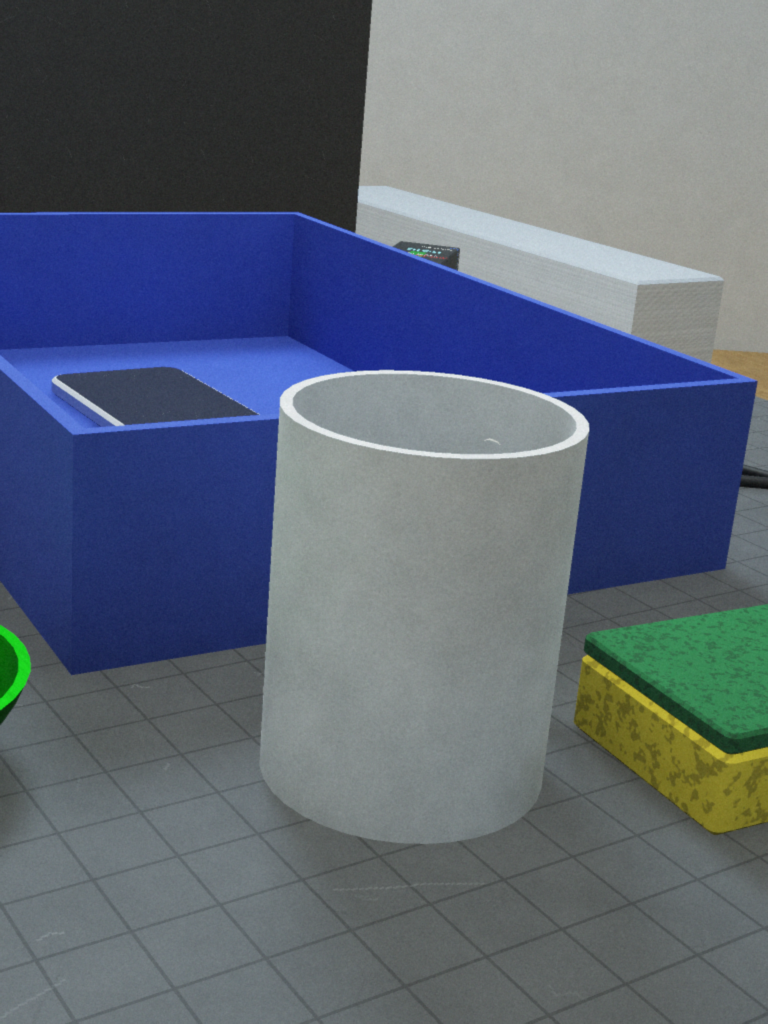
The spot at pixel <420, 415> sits 397 mm from the camera.
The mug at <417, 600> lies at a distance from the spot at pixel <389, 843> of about 66 mm.
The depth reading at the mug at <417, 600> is 335 mm.
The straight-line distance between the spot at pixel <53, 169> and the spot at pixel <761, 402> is 523 mm.
